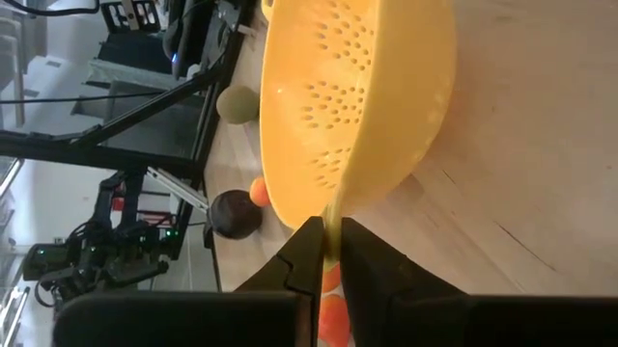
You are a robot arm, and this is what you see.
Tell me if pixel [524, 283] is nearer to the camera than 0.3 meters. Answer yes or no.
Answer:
Yes
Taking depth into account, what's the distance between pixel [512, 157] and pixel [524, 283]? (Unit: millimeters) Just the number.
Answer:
52
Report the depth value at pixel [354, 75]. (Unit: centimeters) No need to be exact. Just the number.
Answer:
18
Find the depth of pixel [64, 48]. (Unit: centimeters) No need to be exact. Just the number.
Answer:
450
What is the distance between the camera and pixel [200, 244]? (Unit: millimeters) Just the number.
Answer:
610
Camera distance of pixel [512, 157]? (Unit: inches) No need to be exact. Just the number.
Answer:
5
